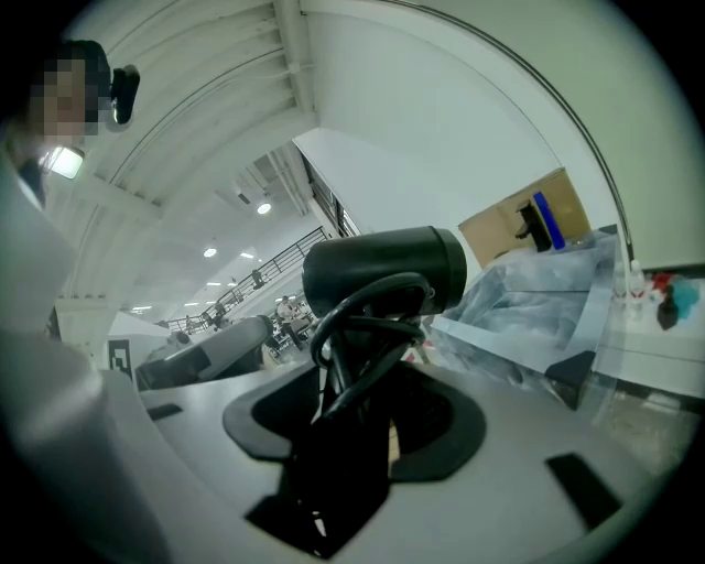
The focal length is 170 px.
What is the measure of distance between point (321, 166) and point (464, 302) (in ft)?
8.636

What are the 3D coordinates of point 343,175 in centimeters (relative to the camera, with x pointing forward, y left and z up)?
(179.1, 10.8, 124.6)

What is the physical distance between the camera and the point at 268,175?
4464 mm

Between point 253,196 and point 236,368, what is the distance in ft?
19.948

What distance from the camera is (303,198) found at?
17.599 feet

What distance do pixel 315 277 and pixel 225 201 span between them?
20.002 ft

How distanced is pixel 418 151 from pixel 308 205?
5.630m

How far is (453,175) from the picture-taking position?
641mm

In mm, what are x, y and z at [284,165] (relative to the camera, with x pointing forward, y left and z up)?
(4040, 1937, 3292)

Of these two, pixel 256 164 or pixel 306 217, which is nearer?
pixel 256 164

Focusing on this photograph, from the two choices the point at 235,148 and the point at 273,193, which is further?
the point at 273,193

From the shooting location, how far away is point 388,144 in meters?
0.868

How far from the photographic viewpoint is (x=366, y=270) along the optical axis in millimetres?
109

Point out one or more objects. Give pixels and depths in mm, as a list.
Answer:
- hair dryer (380,270): 109 mm

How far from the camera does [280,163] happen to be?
388.4 centimetres

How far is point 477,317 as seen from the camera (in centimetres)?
52.9

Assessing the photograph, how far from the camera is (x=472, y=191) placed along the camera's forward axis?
23.80 inches

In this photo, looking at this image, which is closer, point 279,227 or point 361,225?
point 361,225
